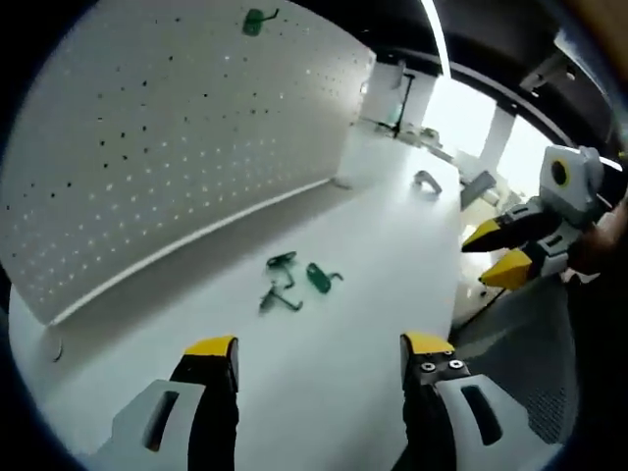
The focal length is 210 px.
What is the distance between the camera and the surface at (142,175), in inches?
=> roughly 6.6 inches
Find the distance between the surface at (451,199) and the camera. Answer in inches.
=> roughly 27.0 inches
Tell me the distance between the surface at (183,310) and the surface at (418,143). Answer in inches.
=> roughly 138.1 inches
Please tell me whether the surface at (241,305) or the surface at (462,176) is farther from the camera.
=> the surface at (462,176)
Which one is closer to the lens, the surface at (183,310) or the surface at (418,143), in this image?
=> the surface at (183,310)
